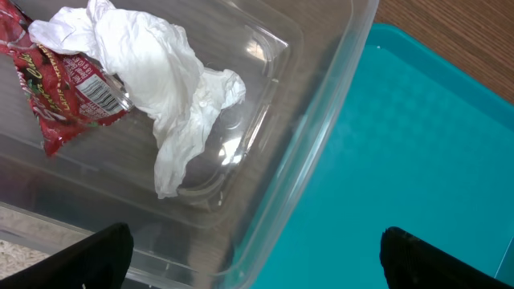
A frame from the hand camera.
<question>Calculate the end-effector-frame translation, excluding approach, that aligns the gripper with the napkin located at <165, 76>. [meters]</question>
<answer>0.057 m to the left, 0.039 m up</answer>
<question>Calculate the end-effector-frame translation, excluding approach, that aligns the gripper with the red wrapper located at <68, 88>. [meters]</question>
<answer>0.124 m to the left, 0.031 m up</answer>
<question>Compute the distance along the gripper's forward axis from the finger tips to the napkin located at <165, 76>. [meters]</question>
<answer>0.094 m</answer>
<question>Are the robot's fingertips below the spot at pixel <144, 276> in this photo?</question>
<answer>no</answer>
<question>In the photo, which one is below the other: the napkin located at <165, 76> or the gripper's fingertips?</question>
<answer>the gripper's fingertips</answer>
